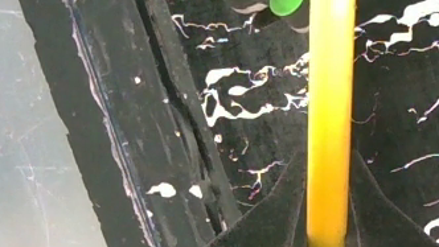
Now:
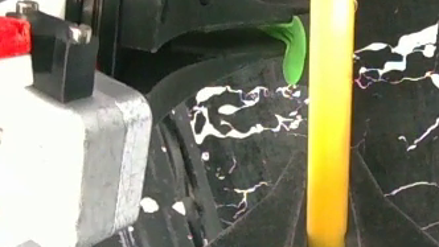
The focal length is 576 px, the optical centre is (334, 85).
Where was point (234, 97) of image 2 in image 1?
[243, 77]
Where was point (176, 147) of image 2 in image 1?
[189, 131]
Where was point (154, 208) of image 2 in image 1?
[171, 192]
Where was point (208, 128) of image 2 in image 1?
[219, 110]
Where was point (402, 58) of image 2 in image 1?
[408, 29]
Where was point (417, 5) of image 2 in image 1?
out of view
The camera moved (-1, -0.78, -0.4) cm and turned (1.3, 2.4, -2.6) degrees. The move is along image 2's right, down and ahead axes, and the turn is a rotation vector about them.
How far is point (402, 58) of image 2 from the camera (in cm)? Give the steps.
In image 1: (408, 29)
Lens distortion: small
Corrected for the turn = (408, 29) rotated by (-1.3, -2.4, 2.6) degrees = (386, 45)
Disparity in x = 386 − 402 = -16 px
Pixels from centre = 386 − 334 = 52 px
Depth = (focal length × move right − pixels from centre × move ahead) / disparity = (576 × (-1) − 52 × (-0.4)) / (-16) = (-576 − (-20.8)) / (-16) = -555.2 / (-16) = 34.7 cm
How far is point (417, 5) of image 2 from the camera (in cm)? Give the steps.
In image 1: out of view, so can't triangulate
Estimated depth ≈ 34.0 cm
